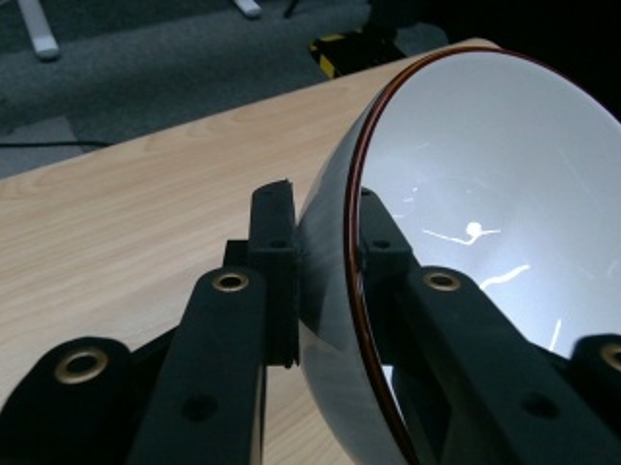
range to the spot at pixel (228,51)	150.4 centimeters.
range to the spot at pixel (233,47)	152.4 centimeters.
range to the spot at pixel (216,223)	33.8 centimeters.
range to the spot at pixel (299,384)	28.0 centimeters.
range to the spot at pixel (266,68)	148.6 centimeters.
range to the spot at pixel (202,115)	130.9 centimeters.
